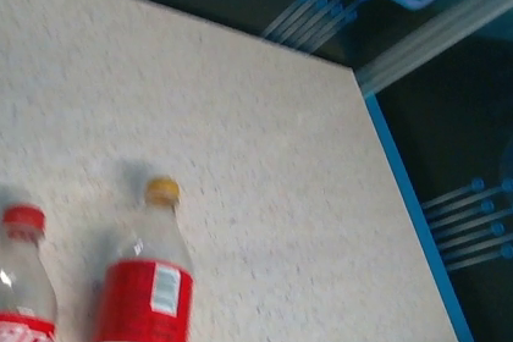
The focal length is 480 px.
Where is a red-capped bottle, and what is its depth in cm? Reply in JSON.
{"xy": [7, 308], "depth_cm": 28.3}
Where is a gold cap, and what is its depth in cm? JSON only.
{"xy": [161, 191], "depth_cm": 40.8}
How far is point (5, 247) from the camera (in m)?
0.326
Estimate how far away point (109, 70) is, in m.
0.492
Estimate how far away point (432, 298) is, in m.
0.704
